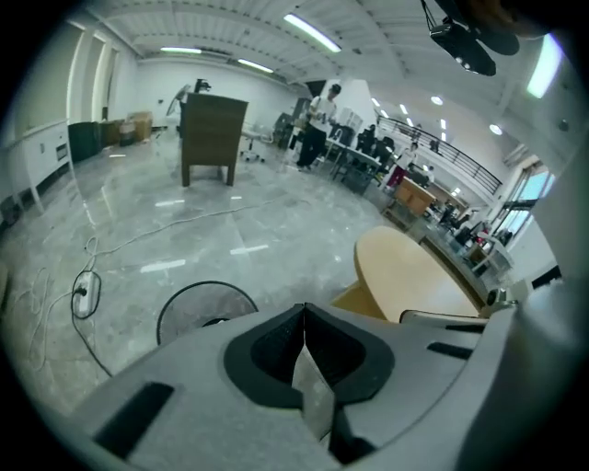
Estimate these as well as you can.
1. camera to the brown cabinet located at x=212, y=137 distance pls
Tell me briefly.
Somewhere near 827 mm.
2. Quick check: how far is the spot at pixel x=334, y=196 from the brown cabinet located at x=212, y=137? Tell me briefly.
About 1686 mm, straight-line.
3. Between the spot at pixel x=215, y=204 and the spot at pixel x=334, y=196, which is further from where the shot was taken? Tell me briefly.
The spot at pixel x=334, y=196, it's more distant.
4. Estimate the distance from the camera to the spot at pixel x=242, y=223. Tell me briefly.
It's about 898 mm away.
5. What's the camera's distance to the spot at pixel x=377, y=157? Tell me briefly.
Looks like 2827 mm.
